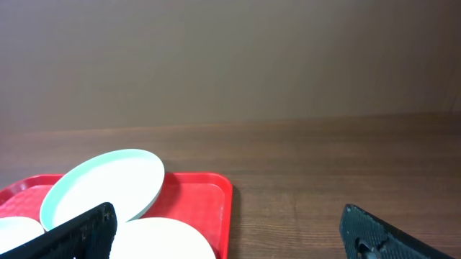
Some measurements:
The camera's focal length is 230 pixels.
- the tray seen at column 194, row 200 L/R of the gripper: Left
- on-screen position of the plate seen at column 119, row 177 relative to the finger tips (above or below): Above
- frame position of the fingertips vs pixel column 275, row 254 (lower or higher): Higher
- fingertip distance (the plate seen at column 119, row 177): 0.382m
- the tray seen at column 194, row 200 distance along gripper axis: 0.213m
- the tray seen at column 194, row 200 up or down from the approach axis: Down
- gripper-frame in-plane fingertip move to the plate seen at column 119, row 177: 0.198m to the left; 0.183m down
